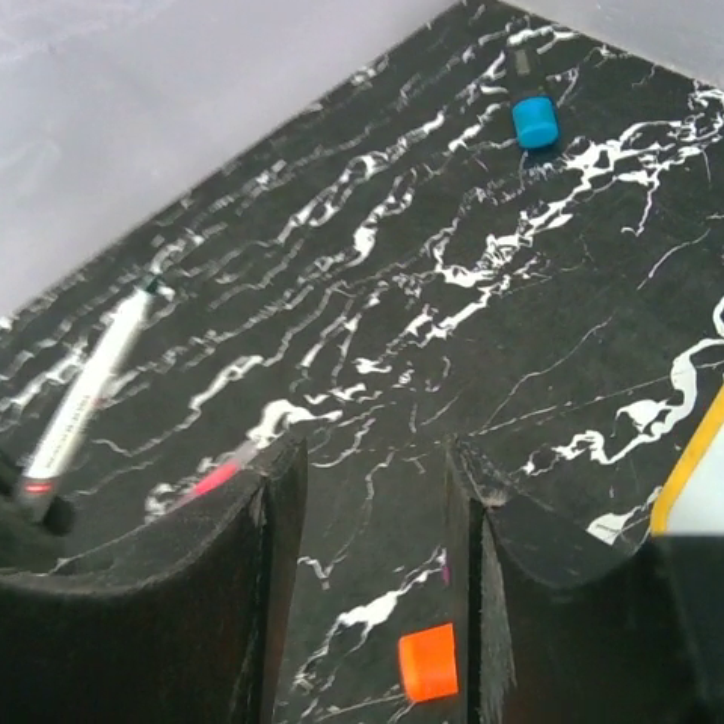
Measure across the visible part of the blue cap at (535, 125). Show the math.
Real size ≈ 3.8 cm
Opposite edges: (531, 96), (540, 151)
Size in pixels = sqrt((540 - 531)^2 + (151 - 96)^2) = 56 px
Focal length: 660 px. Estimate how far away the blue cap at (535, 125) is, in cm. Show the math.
Depth = focal length * real size / size in pixels = 660 * 3.8 / 56 = 44.8 cm
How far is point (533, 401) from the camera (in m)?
0.33
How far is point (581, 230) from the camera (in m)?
0.38
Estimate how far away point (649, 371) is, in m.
0.32
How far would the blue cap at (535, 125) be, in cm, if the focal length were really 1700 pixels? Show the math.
Depth = focal length * real size / size in pixels = 1700 * 3.8 / 56 = 115.4 cm
